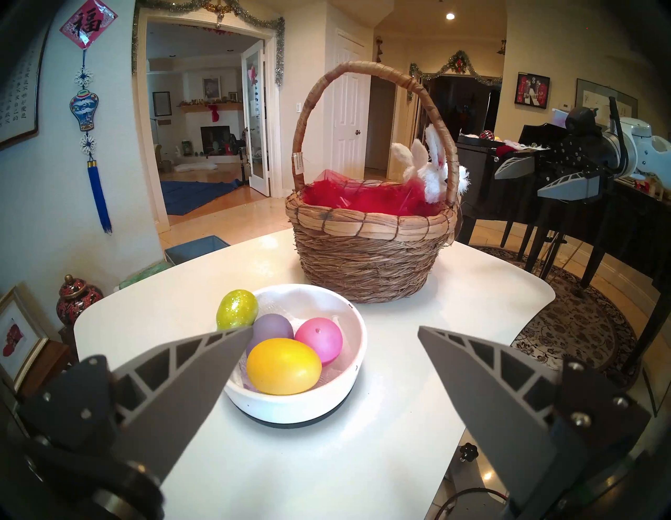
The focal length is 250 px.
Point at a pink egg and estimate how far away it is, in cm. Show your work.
Position in the image: (318, 333)
Edge pixels: (305, 322), (339, 354)
Size in pixels = √((339 − 305)² + (354 − 322)²) = 47 px
True size ≈ 3.8 cm
Depth = focal length × true size ÷ size in pixels = 250 × 3.8 ÷ 47 = 20.2 cm
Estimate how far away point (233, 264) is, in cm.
41.9
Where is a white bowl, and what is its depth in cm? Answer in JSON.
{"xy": [299, 302], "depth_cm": 28.2}
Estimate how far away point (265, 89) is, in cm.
300.2
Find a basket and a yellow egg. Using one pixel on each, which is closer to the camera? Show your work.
Basket: at (369, 257), depth ≈ 29.3 cm
Yellow egg: at (283, 367), depth ≈ 16.8 cm
Comparison: 16.8 < 29.3
Closer: yellow egg
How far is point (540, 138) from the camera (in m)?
1.218
